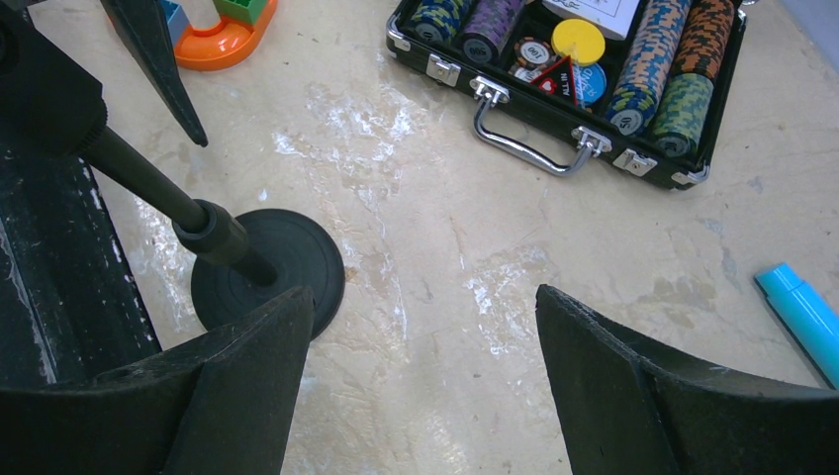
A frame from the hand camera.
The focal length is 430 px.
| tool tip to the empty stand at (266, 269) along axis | 0.102 m |
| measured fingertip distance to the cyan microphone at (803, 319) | 0.373 m |
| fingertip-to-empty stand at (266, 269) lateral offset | 0.106 m left |
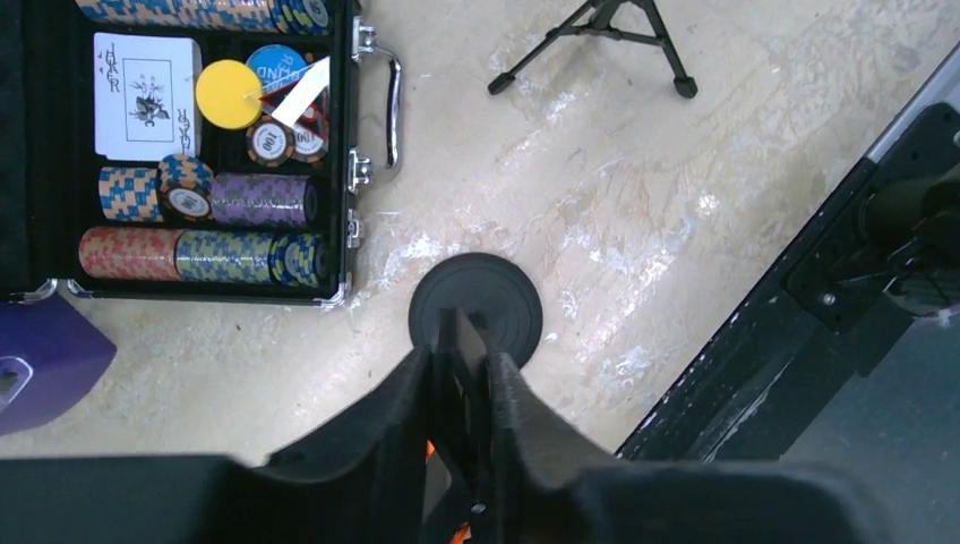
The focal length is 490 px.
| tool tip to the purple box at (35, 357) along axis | 0.103 m |
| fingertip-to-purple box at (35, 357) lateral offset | 0.310 m left |
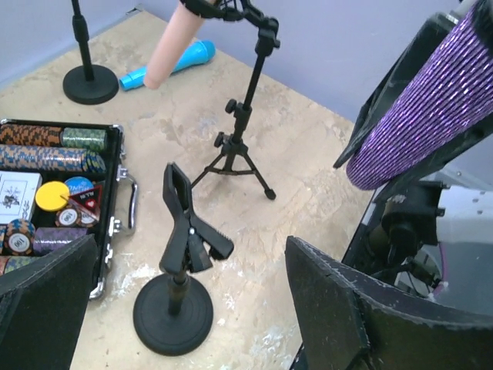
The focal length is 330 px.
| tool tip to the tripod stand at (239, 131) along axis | 0.312 m |
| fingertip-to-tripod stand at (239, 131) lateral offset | 0.055 m right |
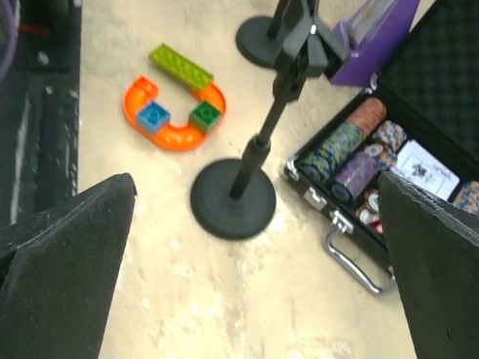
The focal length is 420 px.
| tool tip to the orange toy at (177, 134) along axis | 0.293 m |
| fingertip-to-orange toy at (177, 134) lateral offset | 0.103 m left |
